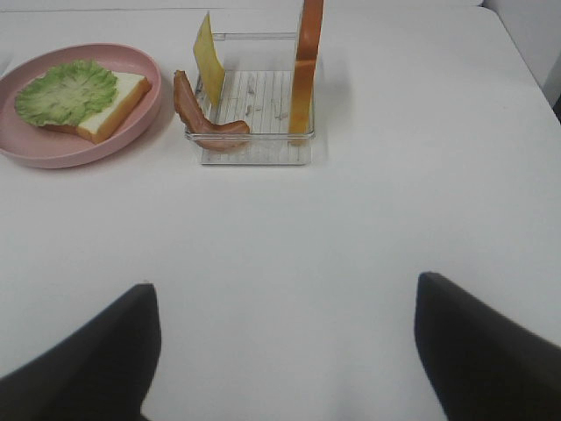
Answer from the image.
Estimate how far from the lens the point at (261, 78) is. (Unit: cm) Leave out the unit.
57.6
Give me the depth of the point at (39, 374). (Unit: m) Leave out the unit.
0.076
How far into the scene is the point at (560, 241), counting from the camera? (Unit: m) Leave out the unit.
0.406
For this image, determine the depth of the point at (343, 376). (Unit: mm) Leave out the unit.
336
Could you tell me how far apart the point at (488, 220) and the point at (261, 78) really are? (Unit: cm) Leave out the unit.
32.4
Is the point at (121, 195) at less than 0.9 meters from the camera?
yes
